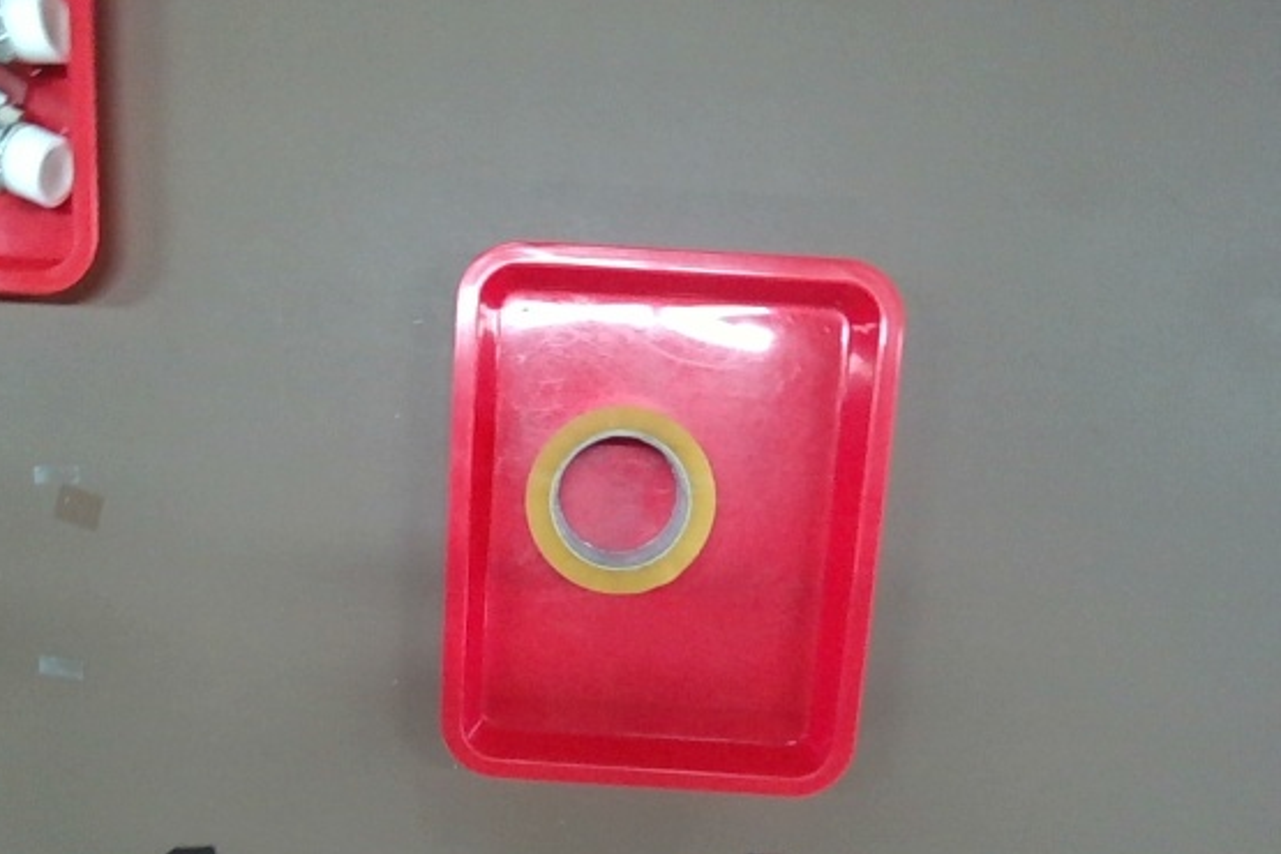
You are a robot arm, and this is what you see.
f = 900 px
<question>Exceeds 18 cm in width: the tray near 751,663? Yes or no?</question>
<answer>Yes</answer>
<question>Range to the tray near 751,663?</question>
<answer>0.586 m</answer>
